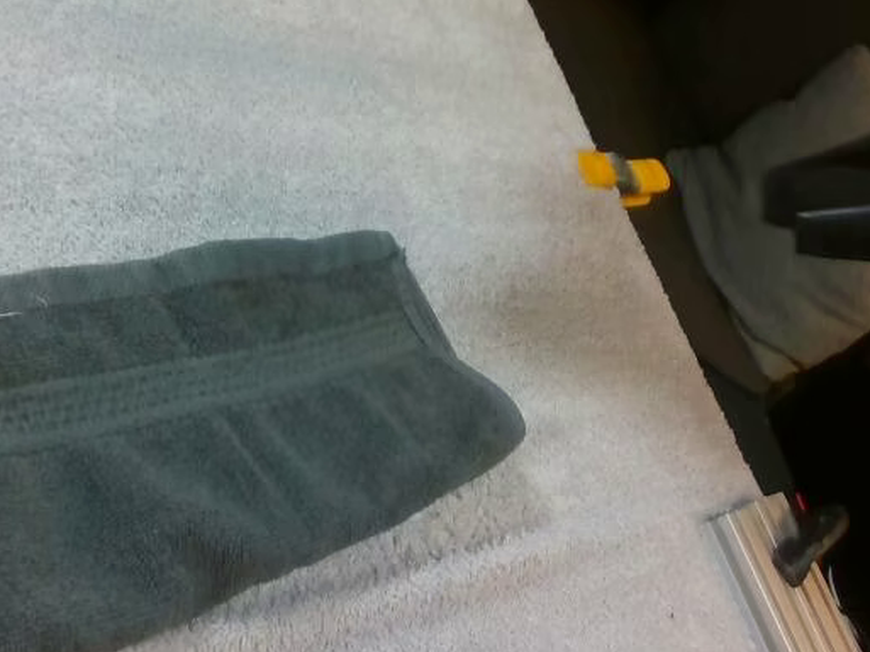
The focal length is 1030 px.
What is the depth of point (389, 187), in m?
0.562
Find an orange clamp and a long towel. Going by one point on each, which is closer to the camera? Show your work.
Orange clamp: pixel (619, 170), depth ~ 72.3 cm
Long towel: pixel (150, 432), depth ~ 37.6 cm
Compare the depths: 37.6 < 72.3
Closer: long towel
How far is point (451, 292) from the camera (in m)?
0.556
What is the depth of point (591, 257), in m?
0.653
